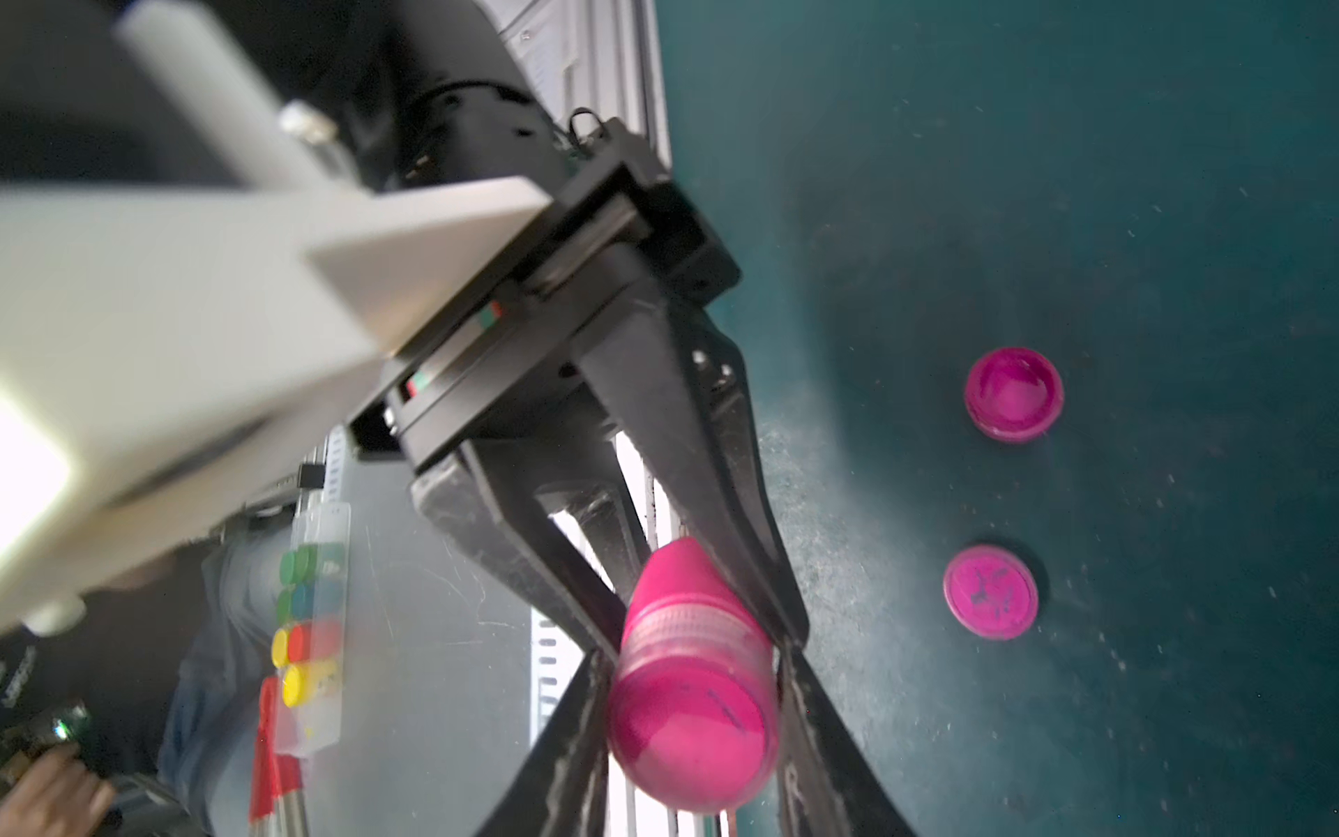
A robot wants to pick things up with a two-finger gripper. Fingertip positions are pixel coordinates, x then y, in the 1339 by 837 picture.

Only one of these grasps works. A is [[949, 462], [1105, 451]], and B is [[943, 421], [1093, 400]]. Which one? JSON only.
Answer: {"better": "B", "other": "slips"}

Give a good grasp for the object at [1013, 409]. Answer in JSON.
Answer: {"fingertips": [[941, 394], [1094, 412]]}

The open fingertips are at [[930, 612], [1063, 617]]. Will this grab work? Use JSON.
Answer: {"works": true}

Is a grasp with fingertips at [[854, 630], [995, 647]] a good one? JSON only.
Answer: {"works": false, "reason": "slips"}

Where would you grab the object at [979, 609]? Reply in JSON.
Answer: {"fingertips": [[917, 574], [1070, 606]]}

